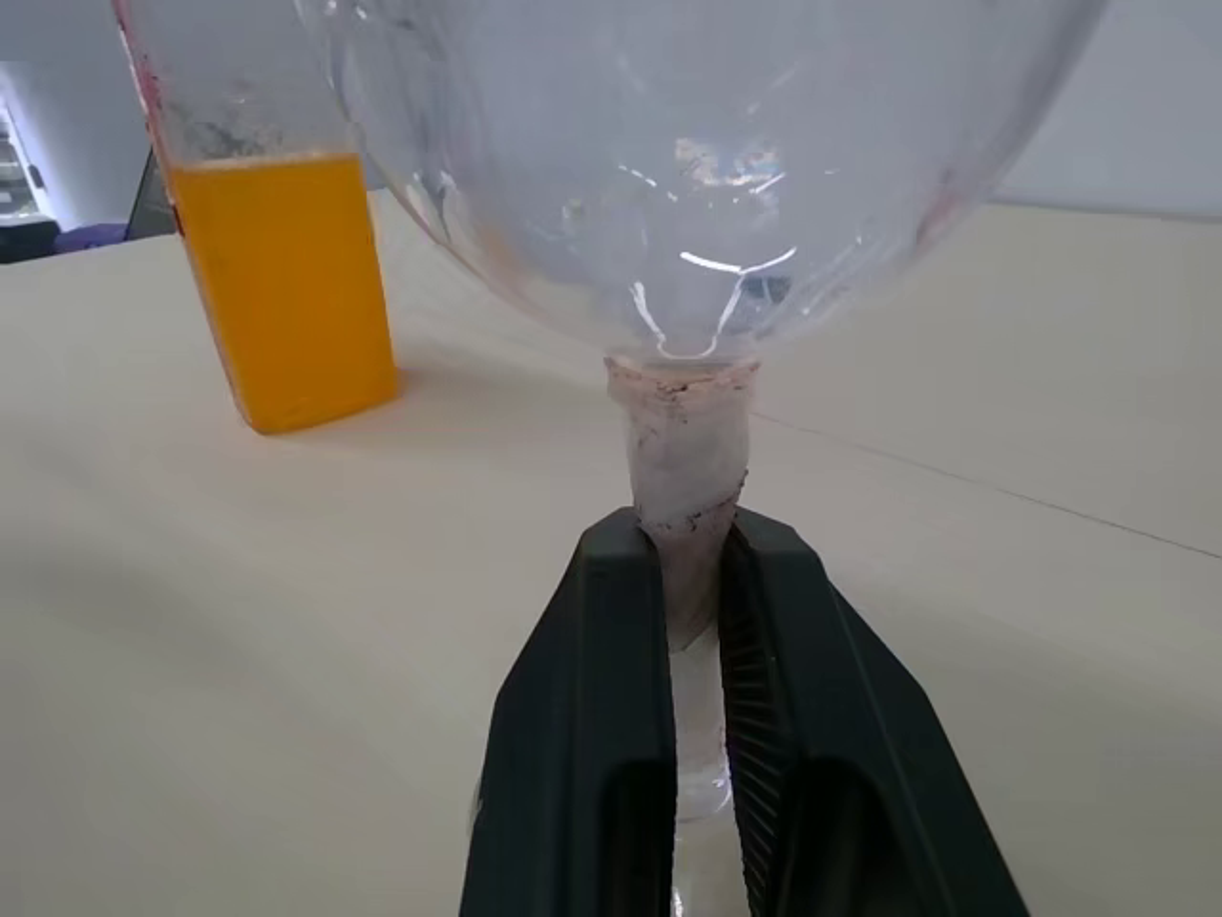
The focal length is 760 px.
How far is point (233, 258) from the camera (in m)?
0.229
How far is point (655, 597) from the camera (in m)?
0.071
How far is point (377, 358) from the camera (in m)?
0.266
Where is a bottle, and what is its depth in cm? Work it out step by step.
Position in the image: (252, 142)
Endpoints: (178, 224), (360, 168)
Span in the image = sqrt((360 - 178)^2 + (224 - 168)^2) = 190 px
Real span: about 5.6 cm
Distance from the camera = focal length * real span / span in the image = 760 * 5.6 / 190 = 22.4 cm
